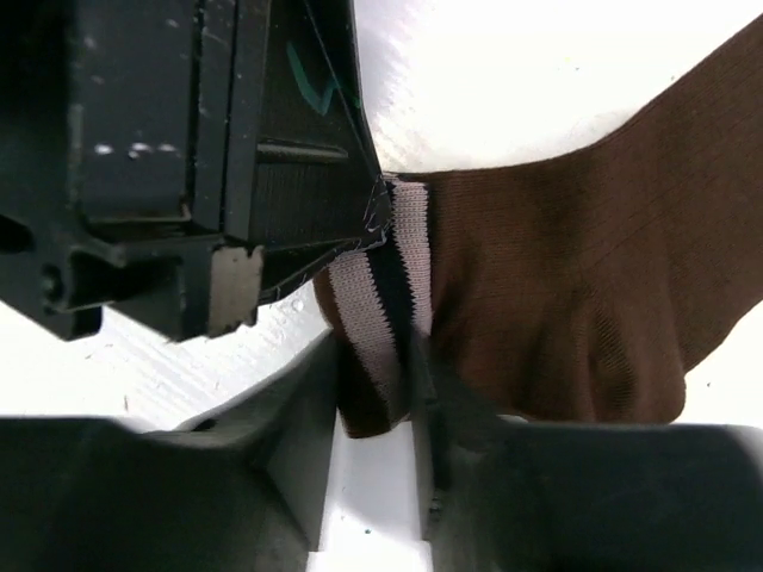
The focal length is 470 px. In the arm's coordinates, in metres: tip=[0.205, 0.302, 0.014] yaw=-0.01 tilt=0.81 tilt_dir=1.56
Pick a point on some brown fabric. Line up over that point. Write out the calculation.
Brown fabric: pixel (594, 268)
Where the gripper would land: (374, 341)
Offset right in the image ~ 0.071 m
Offset up in the image ~ 0.023 m
Image right, in the arm's axes = (cos(yaw), sin(yaw)) = (cos(-0.01), sin(-0.01)) = (1.000, -0.010)
Image up, in the arm's axes = (-sin(yaw), cos(yaw)) = (0.010, 1.000)
Move = offset right * image right + offset up * image up = 0.071 * (1.000, -0.010) + 0.023 * (0.010, 1.000) = (0.071, 0.022) m
Target = tip + move = (0.205, 0.302) + (0.071, 0.022) = (0.276, 0.324) m
Distance to move = sqrt(0.071**2 + 0.022**2) = 0.074 m
Already lined up (within 0.02 m)? 0.074 >= 0.02, so no
